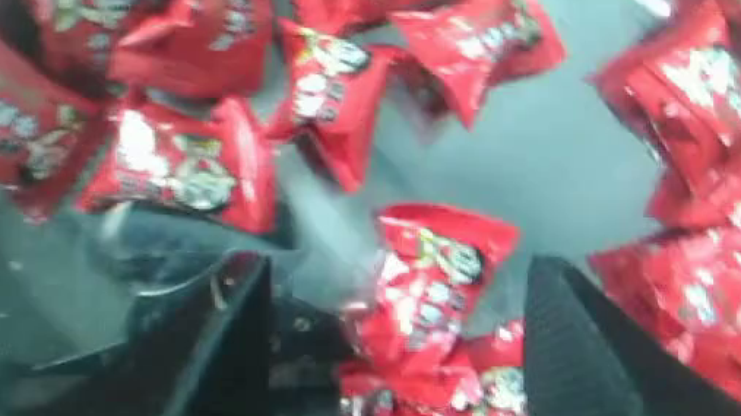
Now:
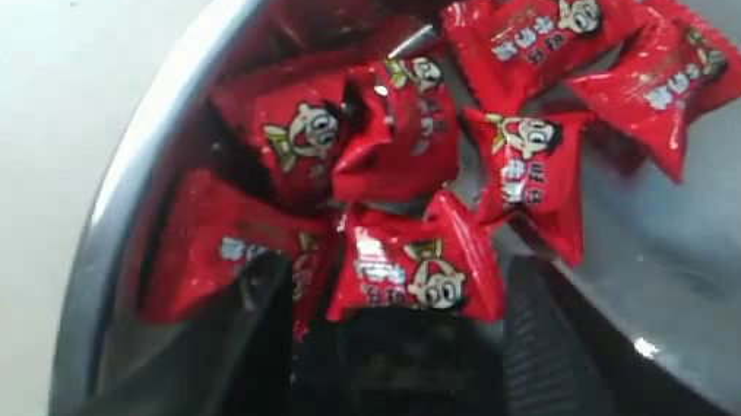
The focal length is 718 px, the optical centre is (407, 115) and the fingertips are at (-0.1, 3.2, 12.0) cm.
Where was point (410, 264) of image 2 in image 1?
[177, 157]
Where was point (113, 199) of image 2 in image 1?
out of view
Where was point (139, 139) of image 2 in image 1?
out of view
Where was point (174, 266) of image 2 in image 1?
out of view
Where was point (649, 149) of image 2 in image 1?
[451, 95]
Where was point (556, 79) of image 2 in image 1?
[381, 14]
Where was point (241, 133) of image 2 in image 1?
out of view
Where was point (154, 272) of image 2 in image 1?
out of view
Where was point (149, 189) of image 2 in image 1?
out of view
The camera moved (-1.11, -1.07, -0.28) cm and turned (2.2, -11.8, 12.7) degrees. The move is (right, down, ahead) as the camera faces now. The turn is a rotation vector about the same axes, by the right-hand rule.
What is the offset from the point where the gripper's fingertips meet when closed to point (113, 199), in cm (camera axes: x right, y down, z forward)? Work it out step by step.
Match in image 1: out of view, so can't triangulate
Depth ~ 13.1 cm
Right of the camera = (x - centre x) * depth / focal length = (113 - 407) * 13.1 / 718 = -5.4 cm
Down from the camera = (y - centre y) * depth / focal length = (199 - 115) * 13.1 / 718 = 1.5 cm
Offset = (right, down, depth) - fingertips = (-5.4, 1.5, 13.1) - (-0.1, 3.2, 12.0) = (-5.3, -1.7, 1.1) cm
Between the fingers? no
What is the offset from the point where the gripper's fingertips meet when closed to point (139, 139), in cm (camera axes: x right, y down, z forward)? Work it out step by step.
Match in image 1: out of view, so can't triangulate
Depth ~ 13.3 cm
Right of the camera = (x - centre x) * depth / focal length = (139 - 407) * 13.3 / 718 = -5.0 cm
Down from the camera = (y - centre y) * depth / focal length = (139 - 115) * 13.3 / 718 = 0.4 cm
Offset = (right, down, depth) - fingertips = (-5.0, 0.4, 13.3) - (-0.1, 3.2, 12.0) = (-4.9, -2.8, 1.3) cm
Between the fingers? no
